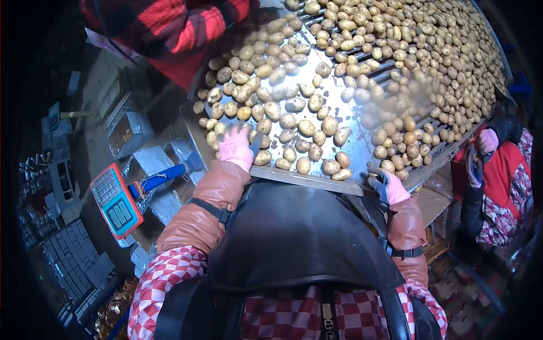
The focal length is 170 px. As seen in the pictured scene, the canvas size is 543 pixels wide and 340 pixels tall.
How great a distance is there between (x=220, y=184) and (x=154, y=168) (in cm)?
80.0

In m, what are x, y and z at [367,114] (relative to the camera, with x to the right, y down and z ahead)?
(0.276, -0.181, 0.499)

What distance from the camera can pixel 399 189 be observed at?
1.213ft

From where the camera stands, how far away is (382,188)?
396mm

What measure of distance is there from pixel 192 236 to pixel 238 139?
26.9cm

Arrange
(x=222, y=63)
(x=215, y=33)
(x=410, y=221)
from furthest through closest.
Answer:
(x=222, y=63)
(x=410, y=221)
(x=215, y=33)

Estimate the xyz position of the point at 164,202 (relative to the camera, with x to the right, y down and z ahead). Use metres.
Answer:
(-0.840, 0.228, 1.004)

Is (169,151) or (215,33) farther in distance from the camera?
(169,151)

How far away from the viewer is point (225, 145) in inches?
17.92

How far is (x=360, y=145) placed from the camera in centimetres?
53.9

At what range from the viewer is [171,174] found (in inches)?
31.57

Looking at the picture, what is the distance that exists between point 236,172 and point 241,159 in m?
0.05

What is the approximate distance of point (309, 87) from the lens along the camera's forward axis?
468mm

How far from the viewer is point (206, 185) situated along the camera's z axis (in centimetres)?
37.2

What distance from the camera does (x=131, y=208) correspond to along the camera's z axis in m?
0.44

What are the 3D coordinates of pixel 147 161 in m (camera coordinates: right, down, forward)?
(-0.827, -0.053, 0.823)

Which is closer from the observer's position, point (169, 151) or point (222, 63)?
point (222, 63)

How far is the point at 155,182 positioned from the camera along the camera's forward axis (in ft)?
2.13

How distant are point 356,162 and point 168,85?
73.18 inches

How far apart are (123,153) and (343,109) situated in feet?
6.54

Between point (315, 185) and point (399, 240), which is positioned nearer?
point (399, 240)

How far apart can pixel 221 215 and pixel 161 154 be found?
0.96 metres

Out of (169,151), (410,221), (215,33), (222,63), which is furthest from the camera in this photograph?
(169,151)
